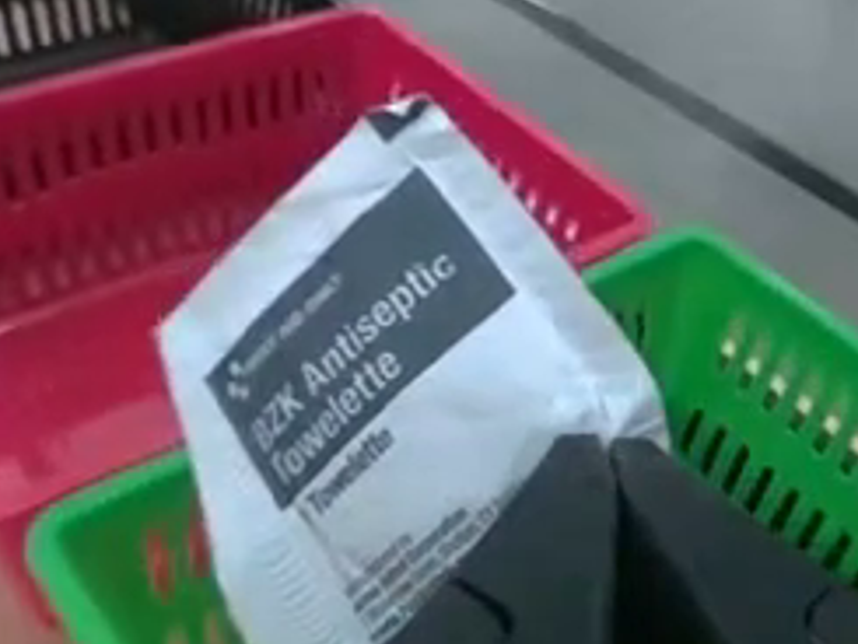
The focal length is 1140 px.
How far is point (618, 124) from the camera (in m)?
2.013
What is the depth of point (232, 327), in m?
0.131
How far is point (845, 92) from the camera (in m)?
2.211
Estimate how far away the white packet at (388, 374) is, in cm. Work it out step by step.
True size ≈ 4.8 cm
Edge pixels: (205, 512), (555, 250)
Size in pixels = √((555 − 205)² + (512 − 250)²) = 437 px
Depth = focal length × true size ÷ size in pixels = 1140 × 4.8 ÷ 437 = 12.5 cm
